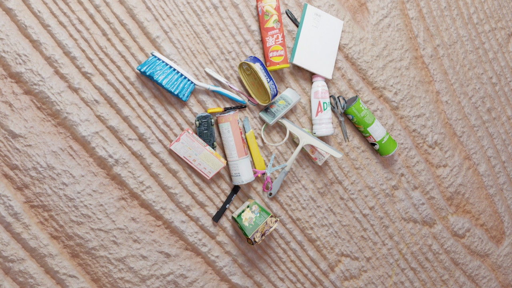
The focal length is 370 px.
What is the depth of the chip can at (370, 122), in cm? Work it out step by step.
Edges: (346, 99), (392, 153)
True size across the view ≈ 23.9 cm
Size in pixels = sqrt((392 - 346)^2 + (153 - 99)^2) = 71 px
Depth = focal length * true size / size in pixels = 370 * 23.9 / 71 = 124.5 cm
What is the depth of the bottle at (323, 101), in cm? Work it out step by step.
Edges: (318, 75), (322, 136)
True size across the view ≈ 19.8 cm
Size in pixels = sqrt((322 - 318)^2 + (136 - 75)^2) = 61 px
Depth = focal length * true size / size in pixels = 370 * 19.8 / 61 = 120.1 cm
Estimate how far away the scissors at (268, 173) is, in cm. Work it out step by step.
Edges: (274, 153), (265, 191)
True size across the view ≈ 12.2 cm
Size in pixels = sqrt((274 - 265)^2 + (191 - 153)^2) = 39 px
Depth = focal length * true size / size in pixels = 370 * 12.2 / 39 = 115.7 cm
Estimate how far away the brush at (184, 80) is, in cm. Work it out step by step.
Edges: (151, 52), (245, 103)
True size across the view ≈ 30.9 cm
Size in pixels = sqrt((245 - 151)^2 + (103 - 52)^2) = 107 px
Depth = focal length * true size / size in pixels = 370 * 30.9 / 107 = 106.9 cm
